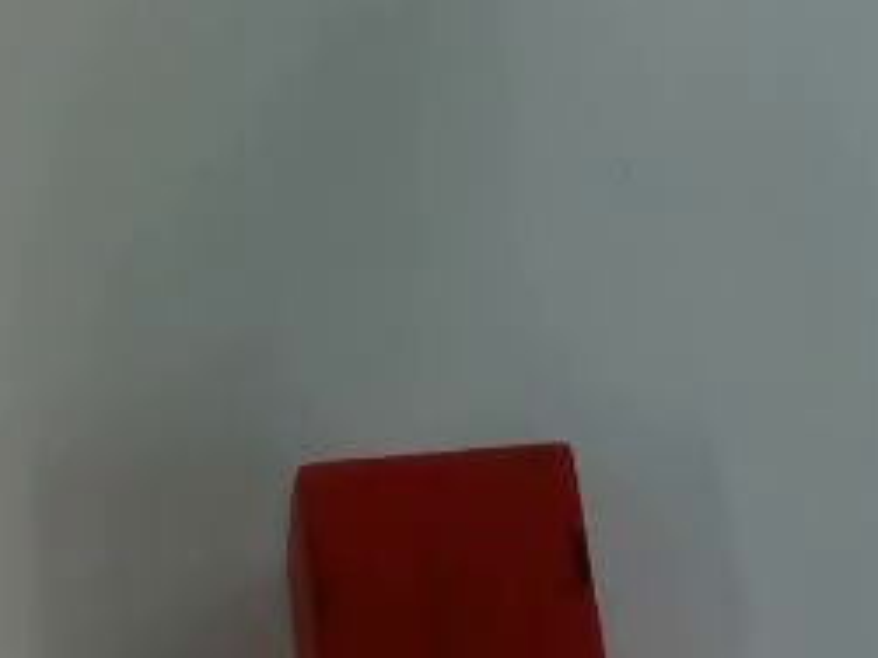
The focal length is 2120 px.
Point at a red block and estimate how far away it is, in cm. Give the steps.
Position in the image: (442, 575)
Edges: (294, 633), (597, 610)
Size in the image = √((597 − 294)² + (633 − 610)²) = 304 px
Real size ≈ 5.1 cm
Distance from the camera = focal length × real size / size in the image = 2120 × 5.1 / 304 = 35.6 cm
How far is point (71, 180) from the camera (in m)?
0.440
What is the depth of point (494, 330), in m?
0.437
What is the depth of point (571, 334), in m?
0.439
